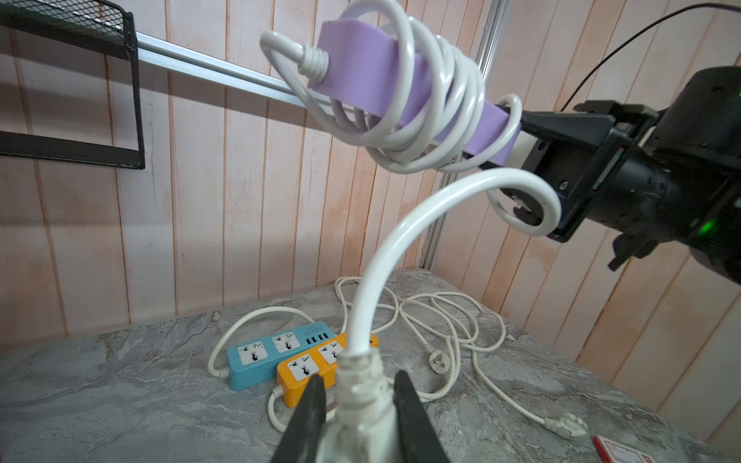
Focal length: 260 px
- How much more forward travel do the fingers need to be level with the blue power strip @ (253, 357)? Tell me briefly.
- 7.5 inches.
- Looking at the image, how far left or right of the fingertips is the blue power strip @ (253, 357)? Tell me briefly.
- Around 6.1 inches to the left.
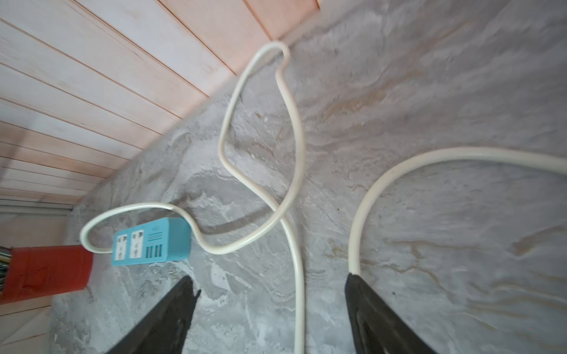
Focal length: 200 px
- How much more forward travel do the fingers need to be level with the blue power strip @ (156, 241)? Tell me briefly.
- 5.1 inches.
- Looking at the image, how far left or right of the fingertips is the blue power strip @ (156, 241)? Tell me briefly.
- Around 5.9 inches to the left.
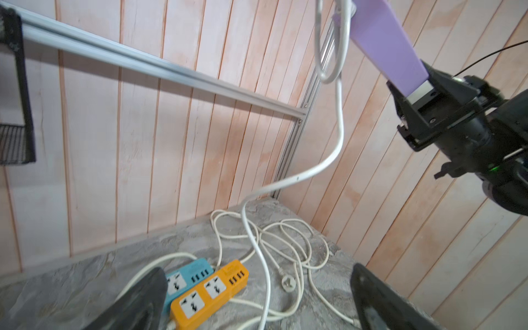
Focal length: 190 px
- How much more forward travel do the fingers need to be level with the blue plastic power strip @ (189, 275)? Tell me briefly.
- 7.2 inches.
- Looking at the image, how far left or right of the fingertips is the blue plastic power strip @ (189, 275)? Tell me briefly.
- Around 5.6 inches to the left.
